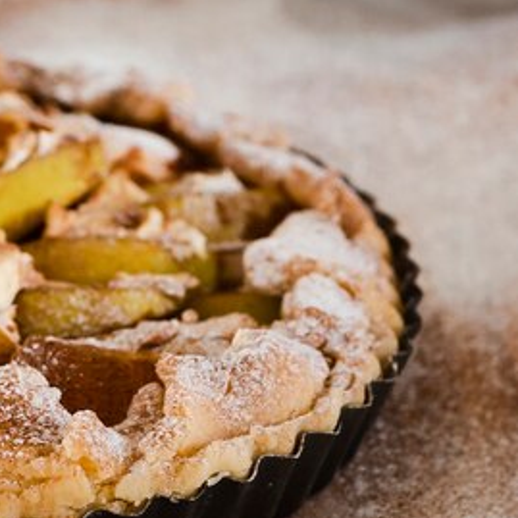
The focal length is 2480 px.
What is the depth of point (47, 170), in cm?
71.0
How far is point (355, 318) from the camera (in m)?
0.662
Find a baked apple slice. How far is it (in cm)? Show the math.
Position in the image: (116, 259)
Edges: (27, 251), (214, 264)
Apparent size = sqrt((214 - 27)^2 + (264 - 251)^2) = 187 px
True size: about 5.1 cm
Distance from the camera = focal length * true size / apparent size = 2480 * 5.1 / 187 = 67.6 cm
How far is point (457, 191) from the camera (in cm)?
81.4
